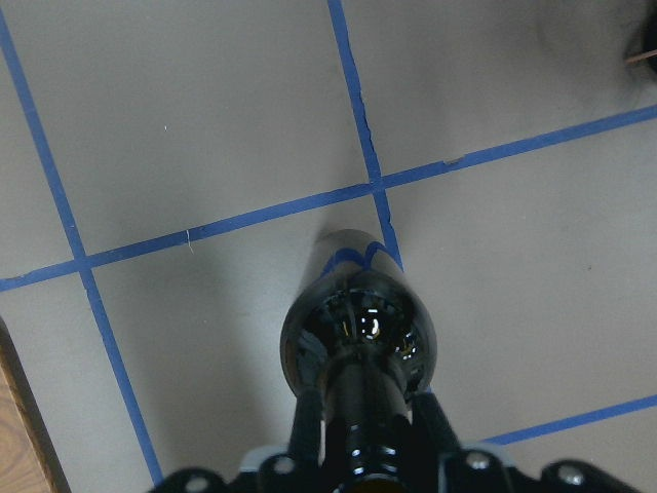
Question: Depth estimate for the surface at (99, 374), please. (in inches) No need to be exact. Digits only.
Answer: 15

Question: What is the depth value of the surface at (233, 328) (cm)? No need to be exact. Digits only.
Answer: 39

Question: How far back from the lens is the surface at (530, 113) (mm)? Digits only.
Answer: 365

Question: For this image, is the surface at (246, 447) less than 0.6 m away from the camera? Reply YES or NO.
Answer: YES.

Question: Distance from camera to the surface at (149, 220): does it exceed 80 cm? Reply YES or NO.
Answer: NO.

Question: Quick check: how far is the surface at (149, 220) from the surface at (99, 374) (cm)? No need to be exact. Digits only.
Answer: 14

